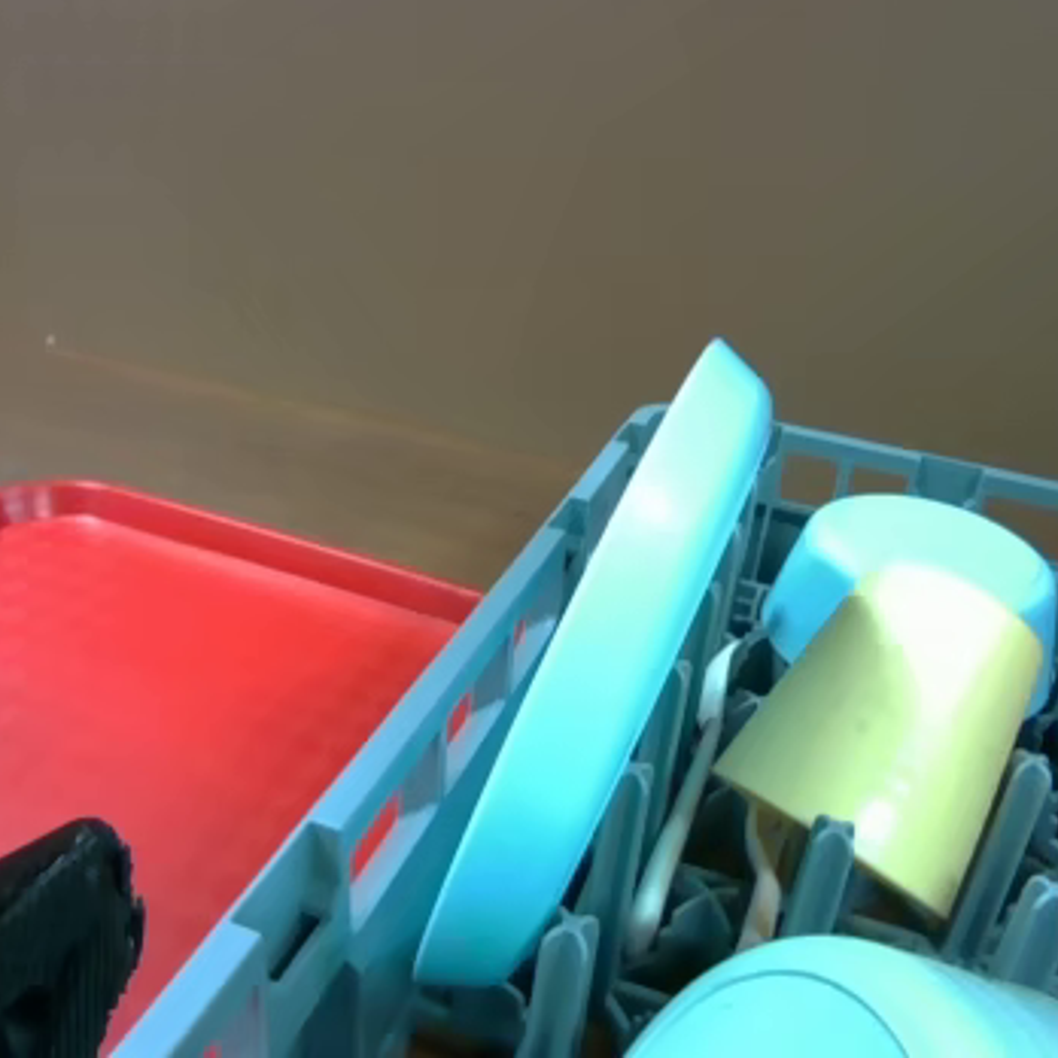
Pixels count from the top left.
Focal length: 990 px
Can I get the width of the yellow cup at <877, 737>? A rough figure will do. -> 6 centimeters
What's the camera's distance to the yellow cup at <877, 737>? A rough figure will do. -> 26 centimeters
